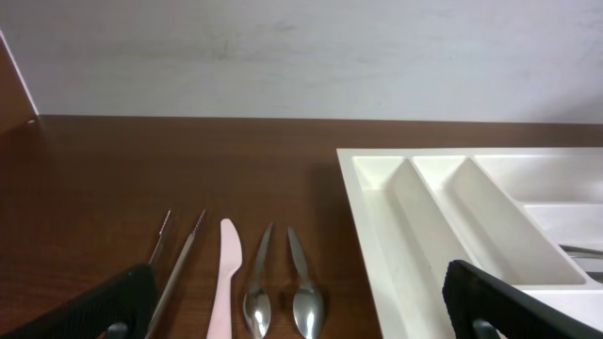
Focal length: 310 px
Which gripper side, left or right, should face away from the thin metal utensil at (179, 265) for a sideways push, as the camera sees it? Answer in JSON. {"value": "right"}
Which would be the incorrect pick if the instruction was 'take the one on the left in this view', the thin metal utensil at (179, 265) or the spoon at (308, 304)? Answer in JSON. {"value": "the spoon"}
